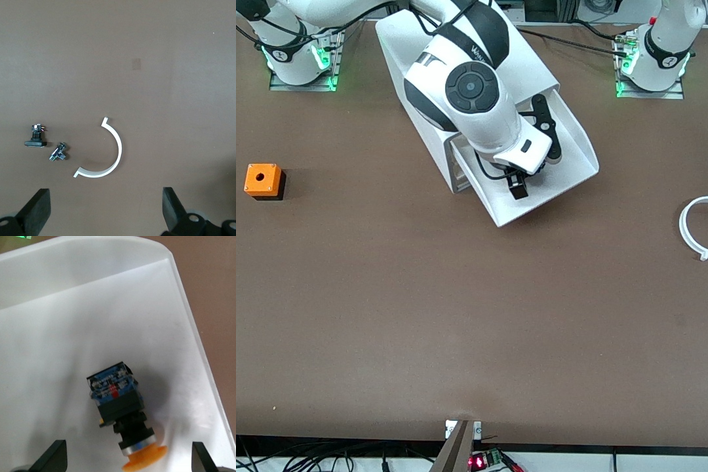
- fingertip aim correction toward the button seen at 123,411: 6 mm left and 27 mm up
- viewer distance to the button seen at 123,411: 164 mm
